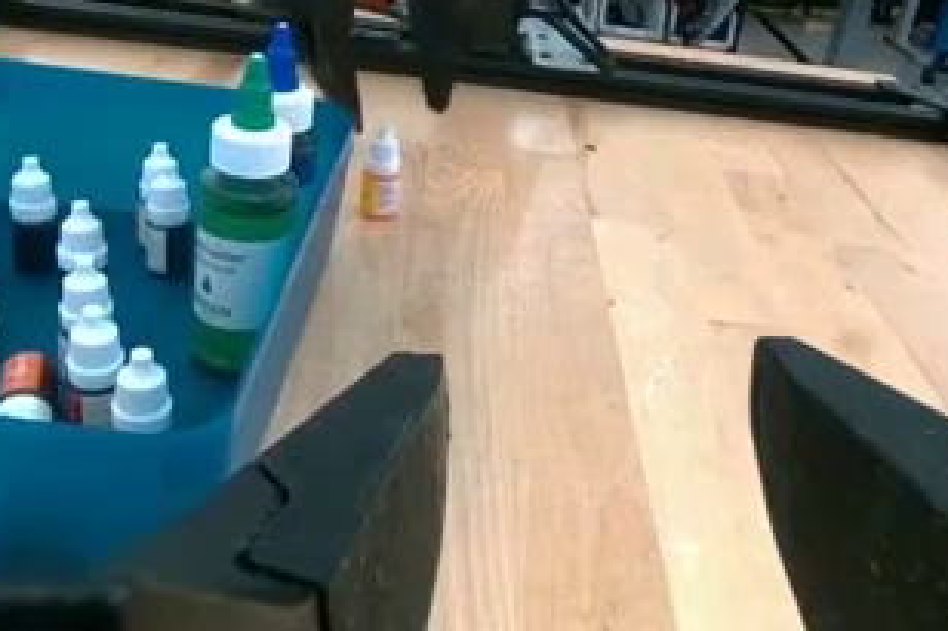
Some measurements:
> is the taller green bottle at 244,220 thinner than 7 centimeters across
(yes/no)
Yes
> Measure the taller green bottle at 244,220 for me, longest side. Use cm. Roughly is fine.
About 12 centimeters
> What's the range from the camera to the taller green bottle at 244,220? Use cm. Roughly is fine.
About 35 centimeters
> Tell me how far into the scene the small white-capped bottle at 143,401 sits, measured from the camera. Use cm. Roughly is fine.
About 29 centimeters
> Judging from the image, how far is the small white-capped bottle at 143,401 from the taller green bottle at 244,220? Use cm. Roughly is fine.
About 8 centimeters
